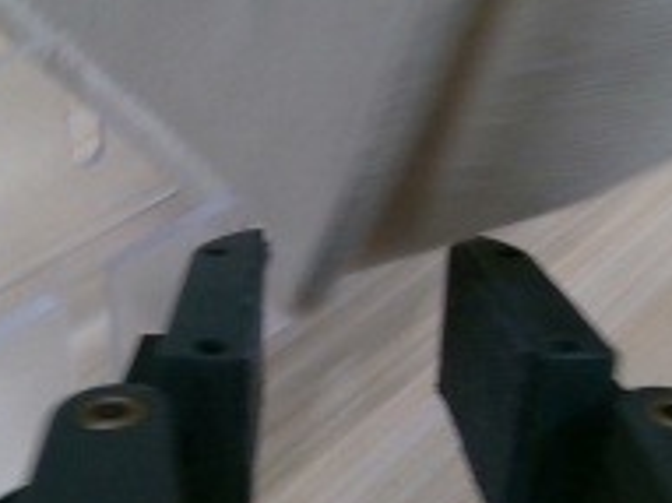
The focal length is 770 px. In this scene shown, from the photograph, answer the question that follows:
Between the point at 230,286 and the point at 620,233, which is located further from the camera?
the point at 620,233

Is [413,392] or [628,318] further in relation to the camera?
[628,318]

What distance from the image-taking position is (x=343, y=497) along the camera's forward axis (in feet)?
0.598

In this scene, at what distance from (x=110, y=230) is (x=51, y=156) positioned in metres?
0.034

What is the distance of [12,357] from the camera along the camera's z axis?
125 millimetres

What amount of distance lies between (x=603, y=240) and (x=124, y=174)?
0.493 ft

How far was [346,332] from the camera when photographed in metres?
0.213

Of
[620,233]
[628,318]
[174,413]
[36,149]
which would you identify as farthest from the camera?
[620,233]

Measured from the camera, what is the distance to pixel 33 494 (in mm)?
63

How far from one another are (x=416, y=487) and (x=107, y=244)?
0.110m

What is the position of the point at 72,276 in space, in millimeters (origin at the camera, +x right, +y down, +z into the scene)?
(-74, 7, 212)

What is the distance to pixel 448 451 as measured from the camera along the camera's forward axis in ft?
0.636

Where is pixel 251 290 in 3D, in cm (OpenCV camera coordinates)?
(-1.1, 0.5, 9.5)

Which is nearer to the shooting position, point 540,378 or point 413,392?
point 540,378

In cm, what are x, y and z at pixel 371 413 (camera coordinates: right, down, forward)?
(0.9, 4.2, 19.8)

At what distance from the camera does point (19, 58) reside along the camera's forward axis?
0.170 m

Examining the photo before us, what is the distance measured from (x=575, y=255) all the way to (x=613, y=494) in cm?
17.2

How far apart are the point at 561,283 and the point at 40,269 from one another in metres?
0.153

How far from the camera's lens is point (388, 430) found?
196mm

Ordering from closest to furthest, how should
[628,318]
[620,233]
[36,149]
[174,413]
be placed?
[174,413] → [36,149] → [628,318] → [620,233]

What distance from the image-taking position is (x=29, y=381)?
0.436ft

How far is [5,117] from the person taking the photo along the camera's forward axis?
0.579 ft

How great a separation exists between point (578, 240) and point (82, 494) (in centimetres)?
21.0
